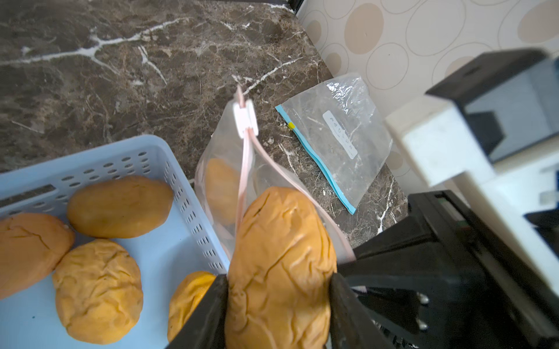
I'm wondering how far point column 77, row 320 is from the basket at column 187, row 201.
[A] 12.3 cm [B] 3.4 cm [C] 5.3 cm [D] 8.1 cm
A

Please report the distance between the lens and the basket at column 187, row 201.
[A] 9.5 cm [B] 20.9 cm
B

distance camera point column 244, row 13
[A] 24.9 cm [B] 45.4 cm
B

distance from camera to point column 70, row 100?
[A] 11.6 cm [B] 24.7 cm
B

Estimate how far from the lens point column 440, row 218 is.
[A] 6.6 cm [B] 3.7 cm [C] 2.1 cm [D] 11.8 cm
D

